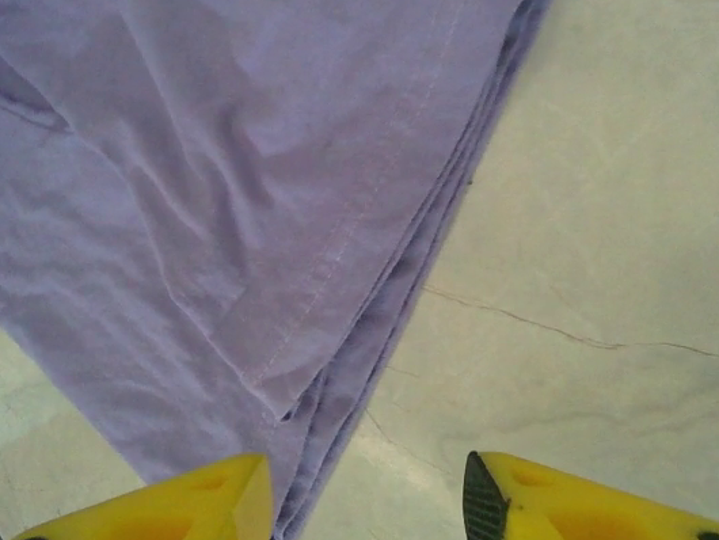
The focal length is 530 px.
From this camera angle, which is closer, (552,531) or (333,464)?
(552,531)

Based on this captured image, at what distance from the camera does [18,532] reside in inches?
11.45

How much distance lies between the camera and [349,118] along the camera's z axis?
0.590ft

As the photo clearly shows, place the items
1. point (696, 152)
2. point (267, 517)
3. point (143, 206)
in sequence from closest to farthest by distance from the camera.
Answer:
1. point (267, 517)
2. point (696, 152)
3. point (143, 206)

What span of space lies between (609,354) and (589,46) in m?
0.081

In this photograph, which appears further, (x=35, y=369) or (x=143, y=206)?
(x=35, y=369)

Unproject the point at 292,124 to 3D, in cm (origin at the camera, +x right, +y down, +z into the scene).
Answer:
(-2.4, -5.3, 19.3)

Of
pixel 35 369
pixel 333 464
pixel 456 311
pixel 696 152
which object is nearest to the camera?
pixel 696 152

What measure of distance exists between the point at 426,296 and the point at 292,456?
76 mm

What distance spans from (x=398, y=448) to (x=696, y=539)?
11.1cm

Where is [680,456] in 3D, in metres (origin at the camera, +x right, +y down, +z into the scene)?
(0.077, 0.045, 0.126)

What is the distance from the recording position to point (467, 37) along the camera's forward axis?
15.8 cm

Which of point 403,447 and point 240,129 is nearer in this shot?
point 403,447

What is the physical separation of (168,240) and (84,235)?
0.065m

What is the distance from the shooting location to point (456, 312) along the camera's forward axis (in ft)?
0.518

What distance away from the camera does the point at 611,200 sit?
0.136 meters

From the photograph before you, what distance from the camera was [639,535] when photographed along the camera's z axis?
0.210ft

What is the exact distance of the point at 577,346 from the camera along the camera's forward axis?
0.457ft

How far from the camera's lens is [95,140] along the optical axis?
260 mm

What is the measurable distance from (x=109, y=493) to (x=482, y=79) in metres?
0.240

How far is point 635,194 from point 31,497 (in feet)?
1.055

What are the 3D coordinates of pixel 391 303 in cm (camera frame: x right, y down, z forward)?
(1.0, 1.1, 16.9)

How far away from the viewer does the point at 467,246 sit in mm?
157
